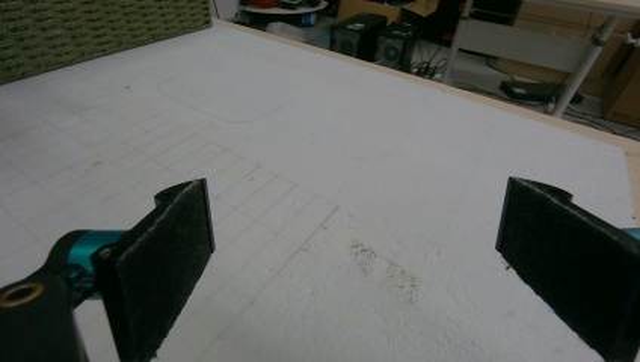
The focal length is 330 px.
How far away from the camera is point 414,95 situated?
0.401m

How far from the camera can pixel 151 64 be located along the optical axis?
16.82 inches

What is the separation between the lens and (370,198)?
25.6 cm

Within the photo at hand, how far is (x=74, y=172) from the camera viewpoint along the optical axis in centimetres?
25.6

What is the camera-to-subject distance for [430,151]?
312 millimetres

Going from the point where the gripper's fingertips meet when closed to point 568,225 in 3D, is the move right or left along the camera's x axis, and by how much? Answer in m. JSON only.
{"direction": "right", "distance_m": 0.046}

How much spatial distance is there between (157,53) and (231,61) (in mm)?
106

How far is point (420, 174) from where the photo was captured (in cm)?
28.4

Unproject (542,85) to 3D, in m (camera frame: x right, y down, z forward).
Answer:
(1.375, -0.588, 2.008)

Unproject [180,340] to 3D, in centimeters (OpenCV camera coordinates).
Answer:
(-7.1, 8.1, 16.5)

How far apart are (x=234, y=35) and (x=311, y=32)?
238.3cm

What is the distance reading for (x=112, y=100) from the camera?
347mm

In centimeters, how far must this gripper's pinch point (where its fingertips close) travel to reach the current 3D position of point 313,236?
11.6

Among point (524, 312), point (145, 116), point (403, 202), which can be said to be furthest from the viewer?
point (145, 116)

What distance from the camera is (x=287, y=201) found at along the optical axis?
0.247 metres

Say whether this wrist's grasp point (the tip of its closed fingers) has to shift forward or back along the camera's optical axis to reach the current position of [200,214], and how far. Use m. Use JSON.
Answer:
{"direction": "back", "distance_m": 0.025}

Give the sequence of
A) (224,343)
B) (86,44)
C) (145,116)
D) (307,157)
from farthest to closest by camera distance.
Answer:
(86,44) → (145,116) → (307,157) → (224,343)

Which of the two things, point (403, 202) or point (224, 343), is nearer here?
point (224, 343)

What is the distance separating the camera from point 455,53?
1721 millimetres

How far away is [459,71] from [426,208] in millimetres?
2282

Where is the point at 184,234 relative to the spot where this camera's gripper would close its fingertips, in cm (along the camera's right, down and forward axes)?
(-4.1, 0.6, -3.4)

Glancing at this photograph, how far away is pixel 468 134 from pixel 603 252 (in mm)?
300

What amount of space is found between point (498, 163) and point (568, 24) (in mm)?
2033

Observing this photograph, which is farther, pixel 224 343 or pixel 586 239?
pixel 224 343

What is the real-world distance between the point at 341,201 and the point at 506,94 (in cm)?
211.7

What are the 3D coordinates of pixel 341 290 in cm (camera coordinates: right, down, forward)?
(1.3, 6.5, 19.3)

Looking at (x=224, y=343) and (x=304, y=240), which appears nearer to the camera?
(x=224, y=343)
